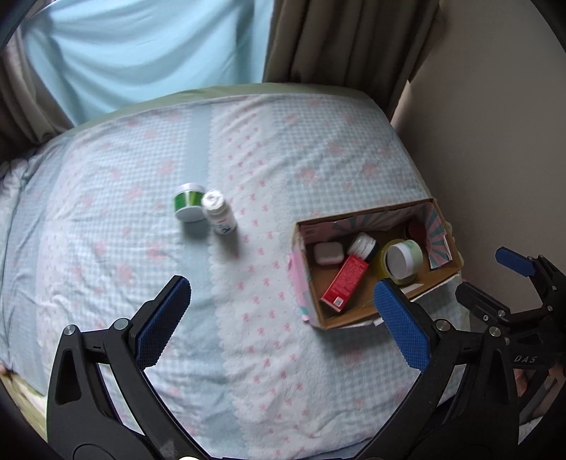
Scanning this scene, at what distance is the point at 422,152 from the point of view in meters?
0.711

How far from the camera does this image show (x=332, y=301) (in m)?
0.344

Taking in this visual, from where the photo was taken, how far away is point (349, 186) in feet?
1.642

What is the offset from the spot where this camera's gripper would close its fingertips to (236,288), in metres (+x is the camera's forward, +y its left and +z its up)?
(0.254, 0.088, -0.099)

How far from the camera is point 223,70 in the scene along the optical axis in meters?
0.790

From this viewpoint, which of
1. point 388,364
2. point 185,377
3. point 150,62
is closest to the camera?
point 185,377

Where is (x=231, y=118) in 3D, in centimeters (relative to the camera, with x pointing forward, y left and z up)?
(57.0, 14.9, 28.4)

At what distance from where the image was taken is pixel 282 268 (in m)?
0.409

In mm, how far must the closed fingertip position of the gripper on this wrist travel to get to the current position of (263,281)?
281

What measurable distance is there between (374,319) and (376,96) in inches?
33.86

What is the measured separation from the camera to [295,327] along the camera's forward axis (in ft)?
1.184

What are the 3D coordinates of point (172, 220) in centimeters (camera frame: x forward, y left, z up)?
(43.0, 24.1, -0.9)

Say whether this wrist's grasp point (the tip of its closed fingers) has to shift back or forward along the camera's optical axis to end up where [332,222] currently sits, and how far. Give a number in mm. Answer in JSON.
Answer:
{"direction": "forward", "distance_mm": 227}

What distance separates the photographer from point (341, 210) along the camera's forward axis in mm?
471

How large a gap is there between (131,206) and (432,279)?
0.676 meters

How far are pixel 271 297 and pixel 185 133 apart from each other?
1.588ft

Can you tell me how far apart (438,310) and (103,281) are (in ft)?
2.492

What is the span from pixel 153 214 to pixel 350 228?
1.395ft

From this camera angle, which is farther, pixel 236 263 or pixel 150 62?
pixel 150 62

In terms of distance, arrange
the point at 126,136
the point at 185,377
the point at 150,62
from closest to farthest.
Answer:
1. the point at 185,377
2. the point at 126,136
3. the point at 150,62

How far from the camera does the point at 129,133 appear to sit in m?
0.525

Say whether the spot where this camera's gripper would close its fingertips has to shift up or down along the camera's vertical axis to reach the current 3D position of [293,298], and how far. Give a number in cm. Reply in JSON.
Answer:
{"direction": "down", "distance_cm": 11.8}

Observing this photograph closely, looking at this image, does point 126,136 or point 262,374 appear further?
point 126,136

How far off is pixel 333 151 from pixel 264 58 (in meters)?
0.485

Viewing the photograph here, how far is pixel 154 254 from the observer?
1.289 ft

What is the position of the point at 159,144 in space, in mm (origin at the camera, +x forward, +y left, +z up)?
(514, 345, 200)
